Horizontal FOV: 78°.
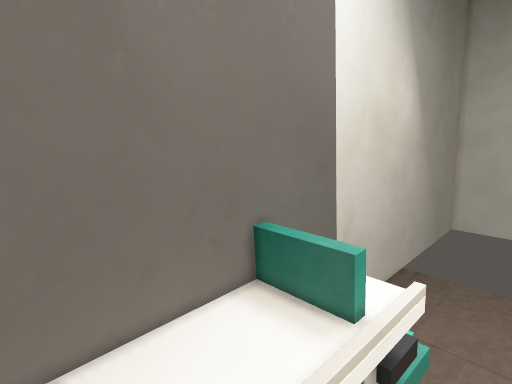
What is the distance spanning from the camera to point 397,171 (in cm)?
261.0

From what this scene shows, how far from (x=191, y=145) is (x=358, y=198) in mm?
1719

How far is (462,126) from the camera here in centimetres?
352.4

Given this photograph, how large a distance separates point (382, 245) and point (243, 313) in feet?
6.824

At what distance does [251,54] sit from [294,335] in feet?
2.322

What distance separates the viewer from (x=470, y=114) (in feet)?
11.314

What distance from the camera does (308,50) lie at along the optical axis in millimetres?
1006

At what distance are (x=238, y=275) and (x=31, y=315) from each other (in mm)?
491

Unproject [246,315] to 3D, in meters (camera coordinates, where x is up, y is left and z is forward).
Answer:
(-0.305, 0.023, 0.786)

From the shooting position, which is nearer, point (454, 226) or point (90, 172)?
point (90, 172)

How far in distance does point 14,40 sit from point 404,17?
2619 mm

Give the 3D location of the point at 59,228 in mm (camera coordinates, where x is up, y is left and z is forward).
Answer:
(-68, 366, 593)

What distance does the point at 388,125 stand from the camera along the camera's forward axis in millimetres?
2410

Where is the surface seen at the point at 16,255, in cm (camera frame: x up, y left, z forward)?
(-11.0, 41.6, 55.3)

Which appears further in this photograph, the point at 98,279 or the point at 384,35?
the point at 384,35

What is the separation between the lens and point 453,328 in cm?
206.2

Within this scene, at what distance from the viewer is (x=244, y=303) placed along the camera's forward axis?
0.839 meters

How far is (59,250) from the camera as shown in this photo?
0.597 meters

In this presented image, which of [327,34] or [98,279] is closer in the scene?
[98,279]

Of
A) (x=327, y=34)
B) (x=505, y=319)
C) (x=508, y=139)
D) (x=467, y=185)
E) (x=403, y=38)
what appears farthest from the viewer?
(x=467, y=185)

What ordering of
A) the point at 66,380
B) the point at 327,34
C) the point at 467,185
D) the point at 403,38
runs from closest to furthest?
the point at 66,380
the point at 327,34
the point at 403,38
the point at 467,185

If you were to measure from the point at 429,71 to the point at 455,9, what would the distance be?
2.719 feet

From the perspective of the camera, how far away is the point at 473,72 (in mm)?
3360
